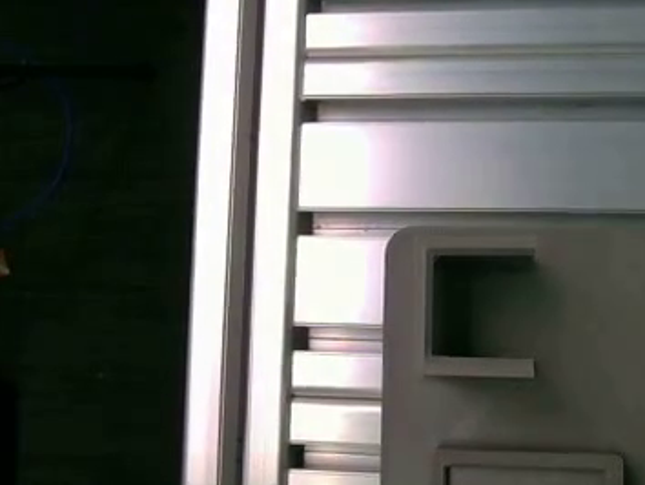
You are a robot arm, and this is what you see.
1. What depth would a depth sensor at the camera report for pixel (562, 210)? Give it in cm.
approx. 23 cm
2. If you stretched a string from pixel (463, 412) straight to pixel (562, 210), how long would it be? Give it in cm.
approx. 7 cm
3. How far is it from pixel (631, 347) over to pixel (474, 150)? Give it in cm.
approx. 8 cm
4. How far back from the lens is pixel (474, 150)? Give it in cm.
approx. 24 cm
